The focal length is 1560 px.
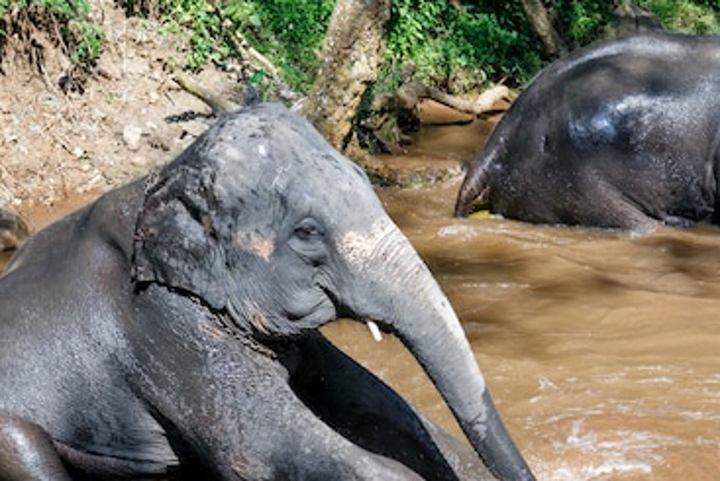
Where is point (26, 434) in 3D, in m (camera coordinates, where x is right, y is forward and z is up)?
(-1.12, 5.25, -0.65)

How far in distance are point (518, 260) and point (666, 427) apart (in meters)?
2.66

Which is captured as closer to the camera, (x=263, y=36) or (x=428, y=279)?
(x=428, y=279)

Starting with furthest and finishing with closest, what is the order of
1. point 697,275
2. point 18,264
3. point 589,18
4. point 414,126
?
point 589,18
point 414,126
point 697,275
point 18,264

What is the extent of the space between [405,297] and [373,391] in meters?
0.92

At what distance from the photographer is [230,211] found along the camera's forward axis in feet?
16.8

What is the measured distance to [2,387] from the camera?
549cm

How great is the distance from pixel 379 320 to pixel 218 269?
2.12ft

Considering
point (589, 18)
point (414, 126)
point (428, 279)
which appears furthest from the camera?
point (589, 18)

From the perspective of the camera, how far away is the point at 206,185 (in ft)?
16.9

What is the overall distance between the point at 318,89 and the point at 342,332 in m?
2.66

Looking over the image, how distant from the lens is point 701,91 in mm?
9553

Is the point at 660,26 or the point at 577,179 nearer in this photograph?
the point at 577,179

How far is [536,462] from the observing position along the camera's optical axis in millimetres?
5761

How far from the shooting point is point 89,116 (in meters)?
10.0

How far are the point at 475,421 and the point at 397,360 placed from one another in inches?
82.3

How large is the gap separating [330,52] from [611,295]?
270cm

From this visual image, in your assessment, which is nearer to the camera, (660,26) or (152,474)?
(152,474)

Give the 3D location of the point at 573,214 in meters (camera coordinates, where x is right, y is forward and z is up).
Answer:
(1.30, 9.48, 0.15)

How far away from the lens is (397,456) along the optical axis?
5574 millimetres

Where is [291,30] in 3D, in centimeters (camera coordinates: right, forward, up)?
(-50, 1140, 153)

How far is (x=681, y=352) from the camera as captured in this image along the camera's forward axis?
707 cm

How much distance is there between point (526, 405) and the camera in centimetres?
638
